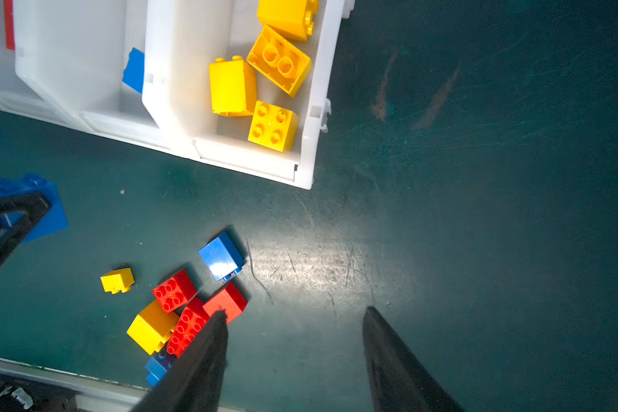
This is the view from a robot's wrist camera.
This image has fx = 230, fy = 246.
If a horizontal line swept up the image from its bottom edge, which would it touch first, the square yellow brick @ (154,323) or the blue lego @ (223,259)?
the square yellow brick
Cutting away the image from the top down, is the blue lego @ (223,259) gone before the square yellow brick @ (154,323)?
yes
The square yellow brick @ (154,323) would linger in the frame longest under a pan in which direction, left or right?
left
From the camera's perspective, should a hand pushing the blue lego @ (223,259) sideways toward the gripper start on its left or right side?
left
